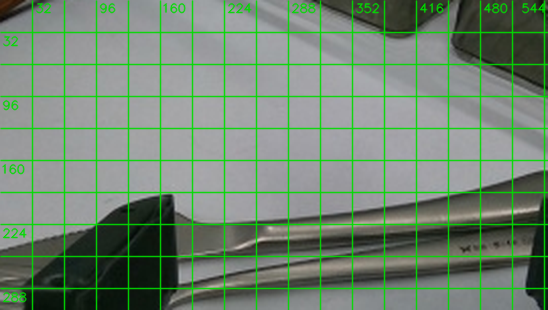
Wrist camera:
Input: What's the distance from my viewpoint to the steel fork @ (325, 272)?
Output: Looking through the camera, the steel fork @ (325, 272) is about 13.5 centimeters away.
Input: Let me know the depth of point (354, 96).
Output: Point (354, 96) sits 19.6 centimeters from the camera.
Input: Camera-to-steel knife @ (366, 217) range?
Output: The range from the camera to the steel knife @ (366, 217) is 14.8 centimeters.
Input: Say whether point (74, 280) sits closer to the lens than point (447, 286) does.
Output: yes
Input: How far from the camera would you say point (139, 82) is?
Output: In this image, the depth of point (139, 82) is roughly 22.3 centimeters.
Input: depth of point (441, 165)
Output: Judging by eye, point (441, 165) is 16.3 centimeters from the camera.
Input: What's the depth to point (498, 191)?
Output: Point (498, 191) lies at roughly 14.8 centimeters from the camera.
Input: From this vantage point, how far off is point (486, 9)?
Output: The depth of point (486, 9) is 18.1 centimeters.
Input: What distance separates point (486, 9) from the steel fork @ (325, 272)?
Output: Straight-line distance, point (486, 9) to the steel fork @ (325, 272): 13.0 centimeters.
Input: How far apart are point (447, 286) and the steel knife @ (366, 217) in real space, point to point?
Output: Measured in 3D, the distance from point (447, 286) to the steel knife @ (366, 217) is 3.4 centimeters.
